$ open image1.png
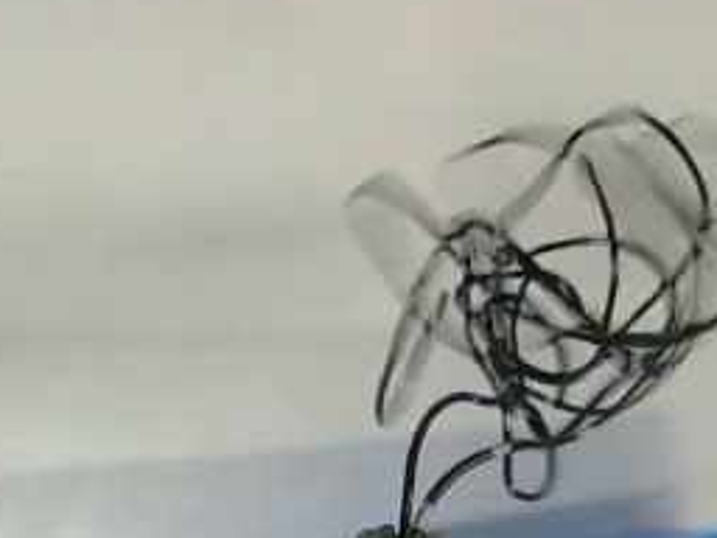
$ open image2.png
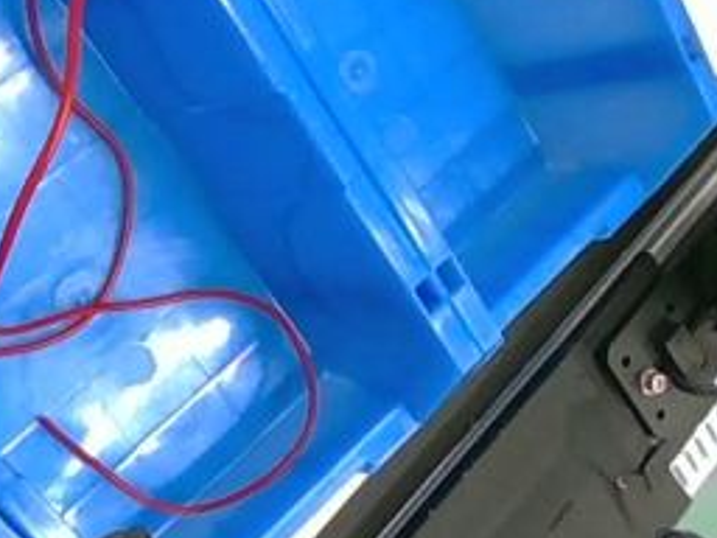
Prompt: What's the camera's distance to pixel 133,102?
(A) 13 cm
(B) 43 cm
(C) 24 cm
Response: B

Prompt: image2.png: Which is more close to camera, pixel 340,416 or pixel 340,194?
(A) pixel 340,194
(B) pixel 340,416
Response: A

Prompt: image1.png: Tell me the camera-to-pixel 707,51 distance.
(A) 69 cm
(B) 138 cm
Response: A

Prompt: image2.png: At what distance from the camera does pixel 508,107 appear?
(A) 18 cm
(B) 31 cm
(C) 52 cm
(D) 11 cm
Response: C

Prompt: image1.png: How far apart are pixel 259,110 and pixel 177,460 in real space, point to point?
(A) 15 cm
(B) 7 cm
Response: A

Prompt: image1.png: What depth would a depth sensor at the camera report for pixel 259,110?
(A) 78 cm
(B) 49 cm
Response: B

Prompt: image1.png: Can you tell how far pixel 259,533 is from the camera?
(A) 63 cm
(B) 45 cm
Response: B

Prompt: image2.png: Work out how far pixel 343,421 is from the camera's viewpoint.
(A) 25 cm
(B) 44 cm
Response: B

